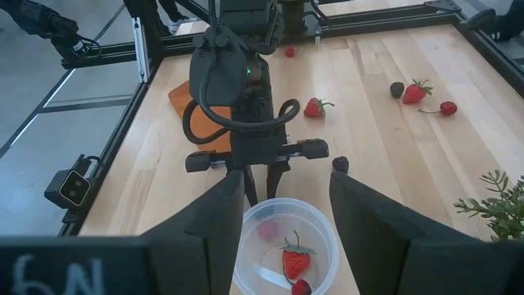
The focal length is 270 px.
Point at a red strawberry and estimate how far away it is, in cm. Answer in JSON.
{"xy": [417, 90], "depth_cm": 45.1}
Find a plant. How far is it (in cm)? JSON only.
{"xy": [503, 209], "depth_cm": 19.5}
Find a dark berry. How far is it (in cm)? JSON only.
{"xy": [397, 86], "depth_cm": 47.5}
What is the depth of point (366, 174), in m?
0.387
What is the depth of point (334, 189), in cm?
10.2
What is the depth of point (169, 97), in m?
0.566
